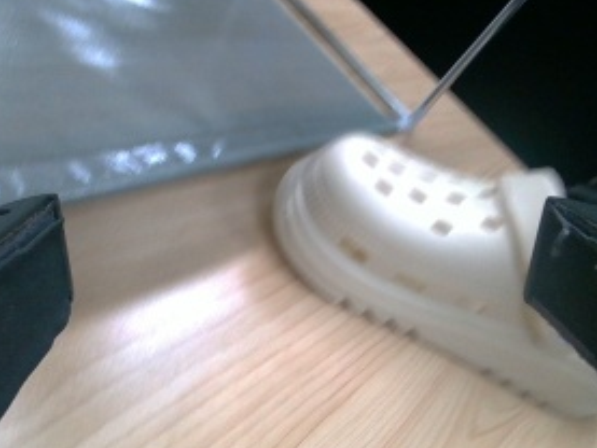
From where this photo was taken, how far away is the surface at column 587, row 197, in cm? about 43.7 centimeters
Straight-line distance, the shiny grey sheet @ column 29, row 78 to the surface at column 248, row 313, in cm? about 17.8 centimeters
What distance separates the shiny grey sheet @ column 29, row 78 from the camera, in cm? about 24.9 centimeters
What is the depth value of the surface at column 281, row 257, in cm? about 26.7 centimeters
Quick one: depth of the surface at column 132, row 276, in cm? about 21.2 centimeters
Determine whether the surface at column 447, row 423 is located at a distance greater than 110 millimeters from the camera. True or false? true
